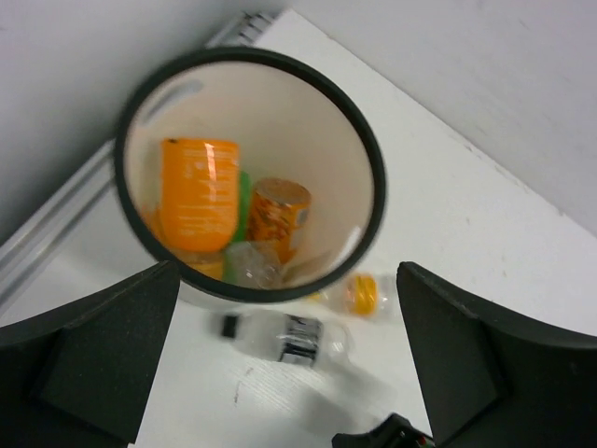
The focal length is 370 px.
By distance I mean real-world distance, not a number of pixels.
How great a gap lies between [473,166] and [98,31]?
628 mm

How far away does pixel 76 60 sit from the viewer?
1.427ft

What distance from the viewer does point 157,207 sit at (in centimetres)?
28.0

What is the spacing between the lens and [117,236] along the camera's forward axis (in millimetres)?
440

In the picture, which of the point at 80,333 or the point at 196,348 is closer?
the point at 80,333

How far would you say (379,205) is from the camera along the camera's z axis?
276 mm

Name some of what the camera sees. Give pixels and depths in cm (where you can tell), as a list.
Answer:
- green bottle (242, 201)
- shorter orange-topped bottle (363, 294): 51.4 cm
- crumpled-looking clear bottle (250, 263)
- clear black-capped bottle (284, 338)
- tall orange bottle (196, 191): 27.4 cm
- bin (373, 159): 29.1 cm

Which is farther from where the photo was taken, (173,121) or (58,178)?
(58,178)

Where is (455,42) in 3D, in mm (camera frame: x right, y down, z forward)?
(241, -291, 562)

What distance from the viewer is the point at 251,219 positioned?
37.4cm

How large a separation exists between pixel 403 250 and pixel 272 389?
0.28m

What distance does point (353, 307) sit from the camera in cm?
50.3

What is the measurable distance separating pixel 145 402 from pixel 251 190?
12.14 inches

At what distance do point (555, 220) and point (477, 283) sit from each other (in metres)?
0.26

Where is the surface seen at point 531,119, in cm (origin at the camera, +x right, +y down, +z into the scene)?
(38.3, -18.3, 60.0)

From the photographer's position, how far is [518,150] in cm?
66.1

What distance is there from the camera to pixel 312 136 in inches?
13.41

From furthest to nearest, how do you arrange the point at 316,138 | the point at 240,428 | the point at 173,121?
the point at 240,428 > the point at 316,138 > the point at 173,121
